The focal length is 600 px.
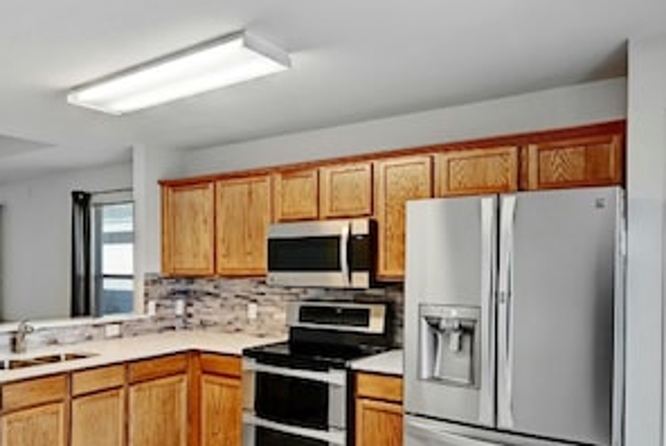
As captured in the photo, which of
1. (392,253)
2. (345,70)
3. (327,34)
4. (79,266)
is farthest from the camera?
(79,266)

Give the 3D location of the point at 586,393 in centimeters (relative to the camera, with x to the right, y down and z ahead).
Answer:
(102, 73, 272)

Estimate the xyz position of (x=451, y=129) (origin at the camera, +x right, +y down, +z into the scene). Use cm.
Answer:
(69, -57, 406)

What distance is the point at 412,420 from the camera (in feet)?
10.1

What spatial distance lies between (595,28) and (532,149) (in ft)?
2.82

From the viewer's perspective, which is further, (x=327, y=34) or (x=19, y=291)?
(x=19, y=291)

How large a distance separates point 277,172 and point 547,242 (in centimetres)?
204

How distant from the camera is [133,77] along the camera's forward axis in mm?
2865

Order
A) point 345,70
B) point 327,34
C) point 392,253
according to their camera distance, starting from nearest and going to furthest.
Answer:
point 327,34, point 345,70, point 392,253

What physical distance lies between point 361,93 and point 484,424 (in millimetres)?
1900

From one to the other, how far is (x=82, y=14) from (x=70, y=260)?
3.86 meters

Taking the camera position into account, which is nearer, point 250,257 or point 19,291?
point 250,257

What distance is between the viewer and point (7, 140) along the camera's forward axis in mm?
4644

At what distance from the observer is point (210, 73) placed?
113 inches

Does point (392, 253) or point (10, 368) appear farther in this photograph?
point (392, 253)

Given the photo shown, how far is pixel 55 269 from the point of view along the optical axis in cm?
570

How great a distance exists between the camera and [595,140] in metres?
3.41

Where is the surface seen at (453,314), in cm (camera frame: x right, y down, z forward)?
(54, 45, 299)

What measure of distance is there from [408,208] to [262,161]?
1.87 metres

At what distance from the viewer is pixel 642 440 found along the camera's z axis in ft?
9.17

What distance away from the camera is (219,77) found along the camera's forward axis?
9.58ft

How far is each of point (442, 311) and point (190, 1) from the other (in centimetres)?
182

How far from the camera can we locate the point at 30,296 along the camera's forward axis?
5889 millimetres
